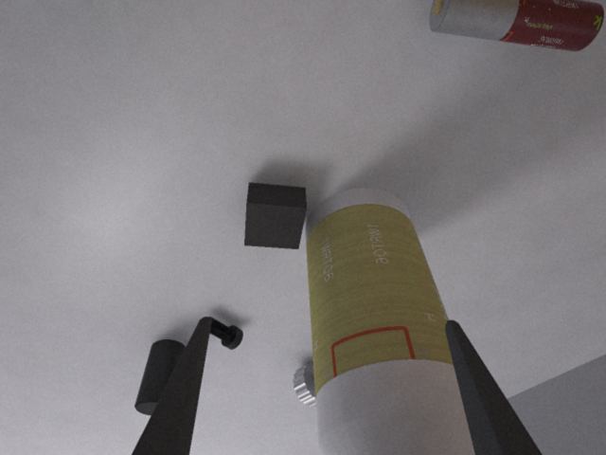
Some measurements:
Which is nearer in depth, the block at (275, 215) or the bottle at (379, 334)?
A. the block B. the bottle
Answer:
B. the bottle
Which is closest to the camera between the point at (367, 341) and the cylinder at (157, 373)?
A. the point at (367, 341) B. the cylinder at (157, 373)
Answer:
A. the point at (367, 341)
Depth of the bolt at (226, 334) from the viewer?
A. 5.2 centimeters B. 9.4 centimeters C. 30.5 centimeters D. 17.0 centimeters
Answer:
C. 30.5 centimeters
